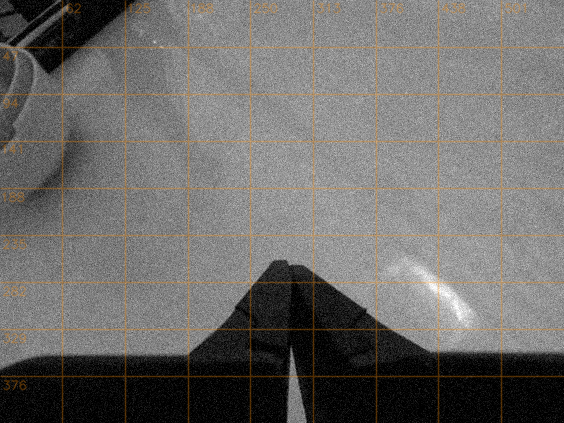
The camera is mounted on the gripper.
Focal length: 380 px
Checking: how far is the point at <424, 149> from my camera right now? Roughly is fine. 315 millimetres.
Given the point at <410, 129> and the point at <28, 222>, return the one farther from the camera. The point at <28, 222>.
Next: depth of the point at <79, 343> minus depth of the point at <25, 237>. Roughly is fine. -83 millimetres.
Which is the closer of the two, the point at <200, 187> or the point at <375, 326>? The point at <375, 326>.
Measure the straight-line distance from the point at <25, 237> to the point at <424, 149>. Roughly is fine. 424 millimetres.
